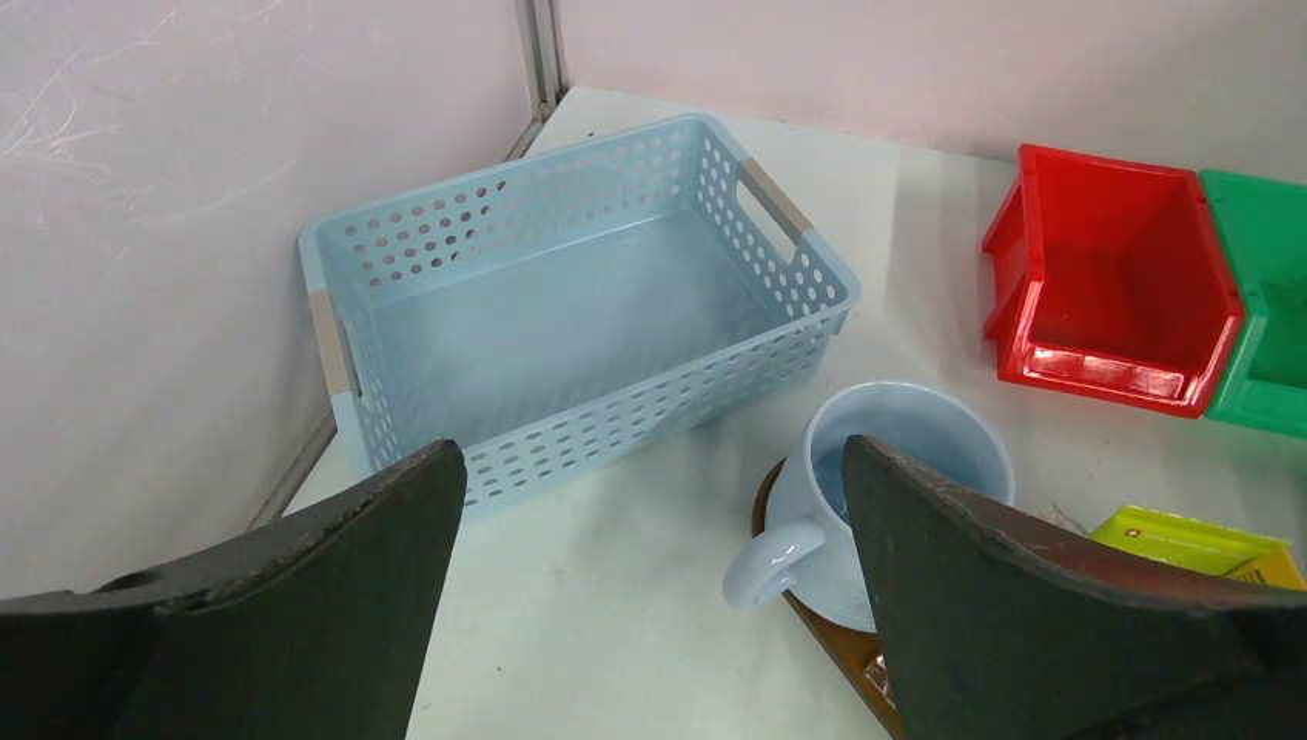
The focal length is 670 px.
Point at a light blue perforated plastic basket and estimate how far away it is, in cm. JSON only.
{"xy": [560, 301], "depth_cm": 49.3}
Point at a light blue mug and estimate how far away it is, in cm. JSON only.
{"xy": [800, 558], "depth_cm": 30.6}
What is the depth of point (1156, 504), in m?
0.403
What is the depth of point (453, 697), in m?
0.336
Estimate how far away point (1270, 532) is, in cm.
39.3
